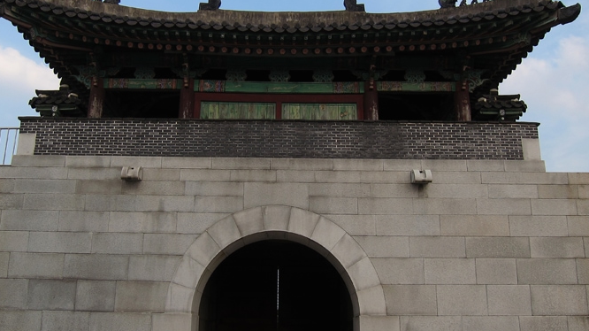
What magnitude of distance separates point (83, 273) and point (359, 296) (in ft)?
14.5

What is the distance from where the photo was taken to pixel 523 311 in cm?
894

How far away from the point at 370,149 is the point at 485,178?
198 cm

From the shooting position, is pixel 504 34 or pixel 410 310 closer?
pixel 410 310

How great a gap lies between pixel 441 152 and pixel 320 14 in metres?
5.94

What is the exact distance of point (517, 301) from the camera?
8.99 meters

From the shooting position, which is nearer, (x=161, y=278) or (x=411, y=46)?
(x=161, y=278)

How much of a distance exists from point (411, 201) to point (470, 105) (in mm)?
3217

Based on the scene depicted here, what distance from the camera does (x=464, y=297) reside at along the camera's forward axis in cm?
896

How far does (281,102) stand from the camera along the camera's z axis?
1150 centimetres

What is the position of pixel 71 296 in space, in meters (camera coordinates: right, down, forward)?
(-3.53, 2.08, 8.81)

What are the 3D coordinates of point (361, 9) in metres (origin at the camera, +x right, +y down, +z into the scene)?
(1.71, -4.02, 14.57)

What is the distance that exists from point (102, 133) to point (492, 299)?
285 inches

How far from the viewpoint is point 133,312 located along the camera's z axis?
8728 mm

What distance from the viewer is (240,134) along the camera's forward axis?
10131 mm

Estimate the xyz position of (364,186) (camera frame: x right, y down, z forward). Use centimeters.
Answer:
(118, 35, 950)

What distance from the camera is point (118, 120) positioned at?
33.4 feet

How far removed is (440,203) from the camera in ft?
31.0

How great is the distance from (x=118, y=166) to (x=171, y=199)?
110 cm

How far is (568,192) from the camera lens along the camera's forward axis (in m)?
9.61
